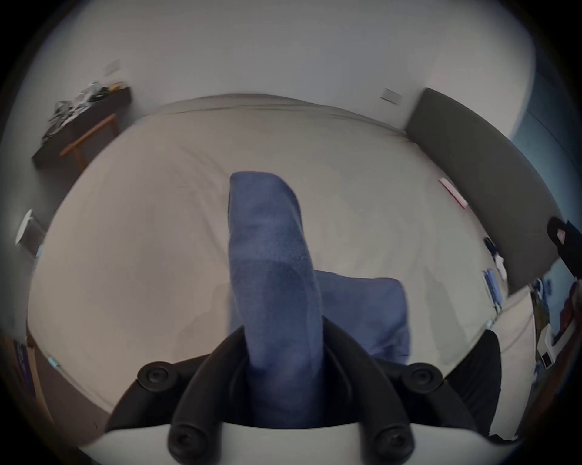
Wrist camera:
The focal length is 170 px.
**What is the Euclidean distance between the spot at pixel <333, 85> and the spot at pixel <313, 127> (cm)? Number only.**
63.6

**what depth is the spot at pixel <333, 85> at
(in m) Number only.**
0.894

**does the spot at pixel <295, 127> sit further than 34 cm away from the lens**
yep

